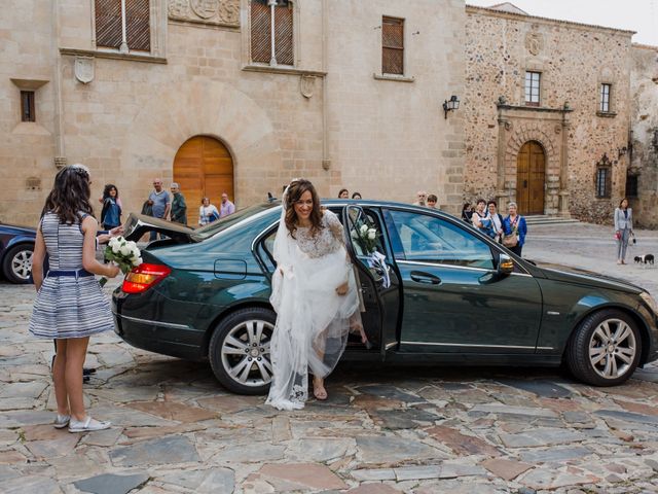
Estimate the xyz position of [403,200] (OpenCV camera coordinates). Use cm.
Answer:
(229, -144, 2138)

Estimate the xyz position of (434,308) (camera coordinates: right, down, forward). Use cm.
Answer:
(89, 52, 588)

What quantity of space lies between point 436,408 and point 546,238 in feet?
67.7

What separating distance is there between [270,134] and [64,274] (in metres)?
14.8

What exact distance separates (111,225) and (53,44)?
15.7 feet

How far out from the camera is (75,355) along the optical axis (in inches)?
187

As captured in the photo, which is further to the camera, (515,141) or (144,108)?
(515,141)

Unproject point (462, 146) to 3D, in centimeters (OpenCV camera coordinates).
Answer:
(428, -322, 2230)

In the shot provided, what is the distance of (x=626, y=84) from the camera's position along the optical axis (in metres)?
34.6

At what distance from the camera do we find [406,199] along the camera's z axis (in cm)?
2142

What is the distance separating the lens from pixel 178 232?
5.88m

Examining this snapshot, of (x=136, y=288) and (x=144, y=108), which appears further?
(x=144, y=108)

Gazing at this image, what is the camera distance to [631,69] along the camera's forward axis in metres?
35.7

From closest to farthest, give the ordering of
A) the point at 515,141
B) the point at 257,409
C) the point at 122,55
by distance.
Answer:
the point at 257,409 < the point at 122,55 < the point at 515,141

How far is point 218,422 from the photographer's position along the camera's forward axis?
5.02m

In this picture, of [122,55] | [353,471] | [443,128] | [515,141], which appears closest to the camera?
[353,471]

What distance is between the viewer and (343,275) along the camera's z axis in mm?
5586

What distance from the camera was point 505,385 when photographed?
617cm

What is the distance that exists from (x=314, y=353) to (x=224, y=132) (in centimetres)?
1385

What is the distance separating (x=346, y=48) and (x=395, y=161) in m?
3.60

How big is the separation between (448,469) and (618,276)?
1131 centimetres

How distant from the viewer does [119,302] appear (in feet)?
18.8
